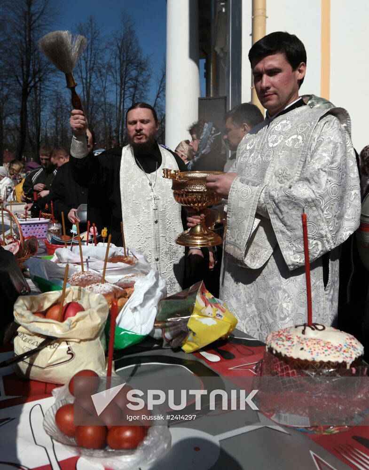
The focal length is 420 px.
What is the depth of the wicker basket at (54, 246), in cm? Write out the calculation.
Edge pixels: (45, 245), (64, 245)
Actual span: about 13.3 cm
Span in the image = 64 - 45 = 19 px
Distance from the camera = focal length * actual span / span in the image = 420 * 13.3 / 19 = 294.0 cm
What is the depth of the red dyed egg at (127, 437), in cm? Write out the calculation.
Edge pixels: (106, 437), (144, 437)
Actual span: about 7.8 cm
Span in the image = 144 - 106 = 38 px
Distance from the camera = focal length * actual span / span in the image = 420 * 7.8 / 38 = 86.2 cm
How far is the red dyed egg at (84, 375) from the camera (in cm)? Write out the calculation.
Edge pixels: (68, 391), (94, 371)
Actual span: about 7.7 cm
Span in the image = sqrt((94 - 68)^2 + (391 - 371)^2) = 33 px
Distance from the camera = focal length * actual span / span in the image = 420 * 7.7 / 33 = 98.0 cm
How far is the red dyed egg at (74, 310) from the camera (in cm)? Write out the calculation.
Edge pixels: (62, 320), (84, 309)
Actual span: about 7.6 cm
Span in the image = sqrt((84 - 62)^2 + (320 - 309)^2) = 25 px
Distance from the camera = focal length * actual span / span in the image = 420 * 7.6 / 25 = 127.7 cm
